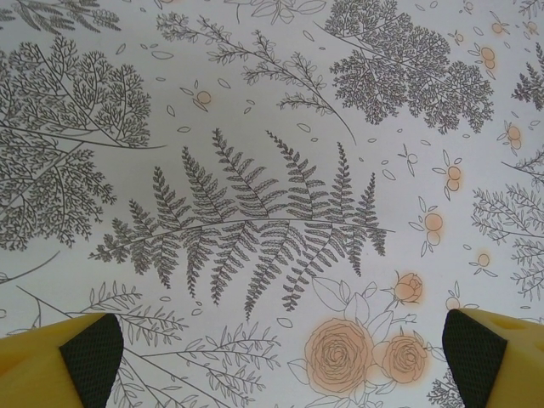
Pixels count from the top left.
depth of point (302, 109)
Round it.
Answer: Depth: 0.20 metres.
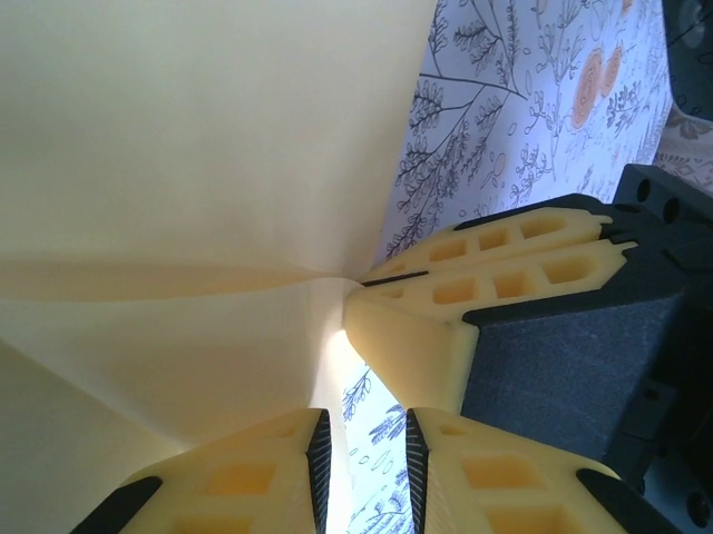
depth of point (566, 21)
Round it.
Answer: Depth: 0.17 metres.
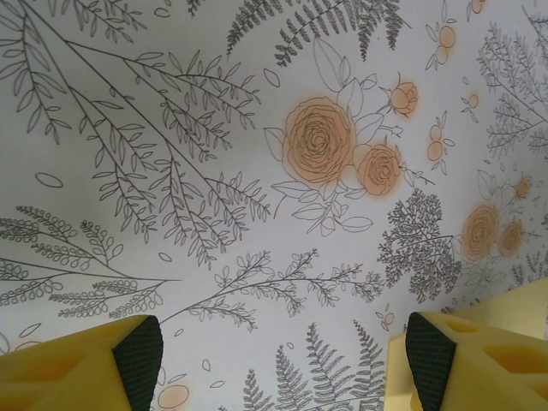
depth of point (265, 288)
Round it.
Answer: Depth: 0.15 metres.
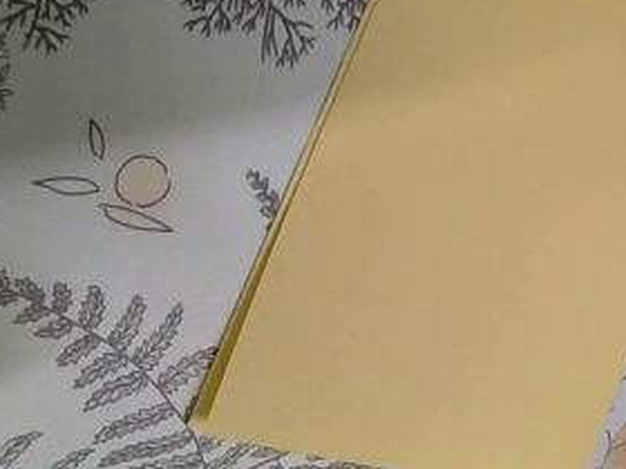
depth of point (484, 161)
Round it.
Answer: Depth: 0.15 metres.
